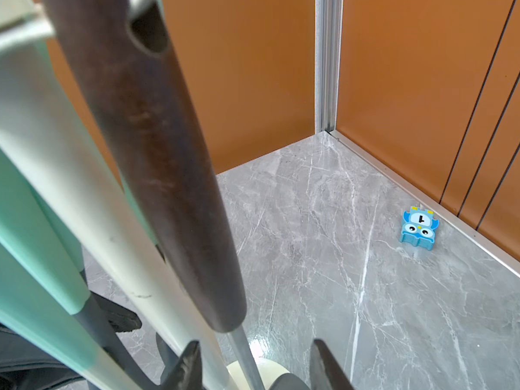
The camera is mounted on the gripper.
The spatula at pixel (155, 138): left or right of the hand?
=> Left
